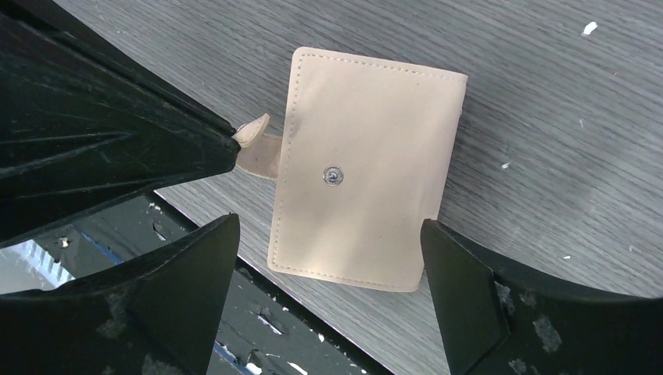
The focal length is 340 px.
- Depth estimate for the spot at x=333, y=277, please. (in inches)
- 6.3 in
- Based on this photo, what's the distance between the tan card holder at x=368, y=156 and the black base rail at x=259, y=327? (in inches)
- 5.5 in
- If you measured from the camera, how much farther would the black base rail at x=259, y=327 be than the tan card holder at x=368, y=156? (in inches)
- 2.7 in
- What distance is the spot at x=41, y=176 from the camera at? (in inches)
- 3.8 in
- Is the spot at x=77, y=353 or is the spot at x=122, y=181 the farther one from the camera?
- the spot at x=122, y=181
